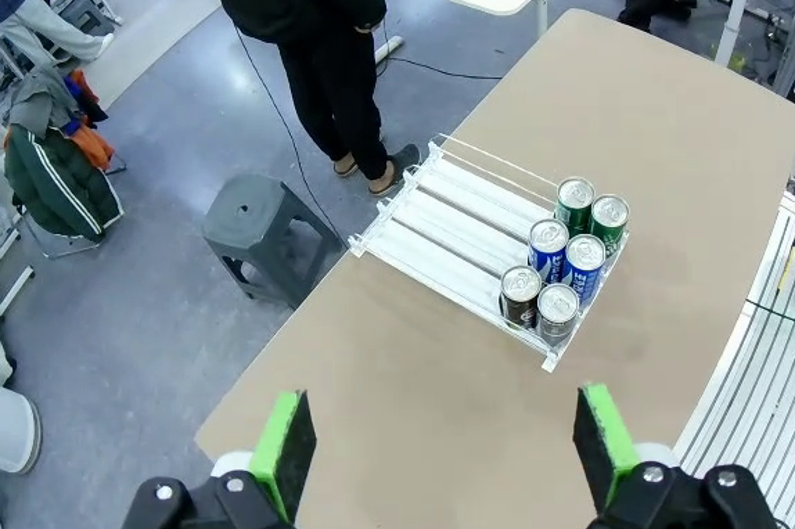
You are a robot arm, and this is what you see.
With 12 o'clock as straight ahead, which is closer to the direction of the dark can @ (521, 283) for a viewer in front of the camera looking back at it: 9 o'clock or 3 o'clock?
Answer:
9 o'clock
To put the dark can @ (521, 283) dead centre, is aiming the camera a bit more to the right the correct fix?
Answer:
yes
